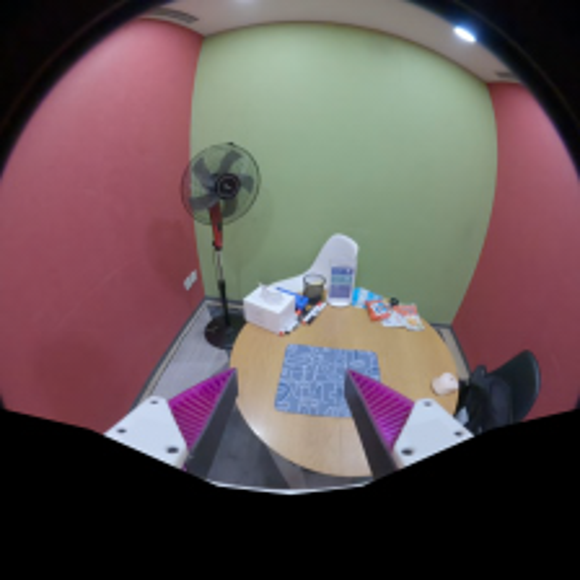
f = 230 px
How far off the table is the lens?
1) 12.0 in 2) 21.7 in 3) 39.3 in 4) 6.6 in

2

